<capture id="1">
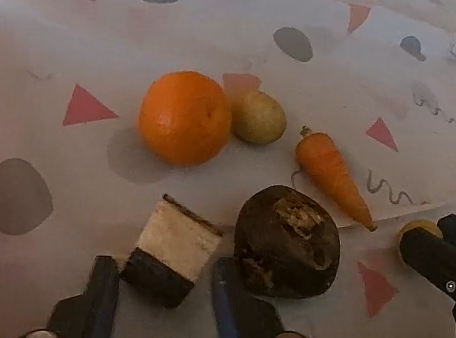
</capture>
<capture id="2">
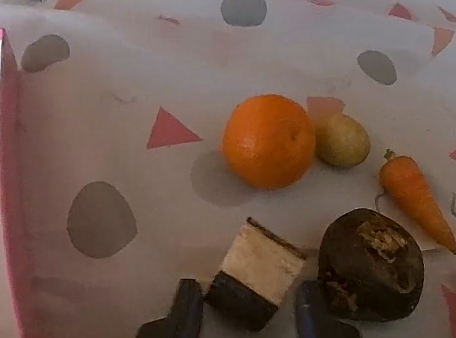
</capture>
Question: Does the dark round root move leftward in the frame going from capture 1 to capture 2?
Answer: No

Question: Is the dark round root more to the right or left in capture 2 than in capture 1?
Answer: Right

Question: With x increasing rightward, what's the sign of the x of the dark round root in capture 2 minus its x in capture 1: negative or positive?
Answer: Positive

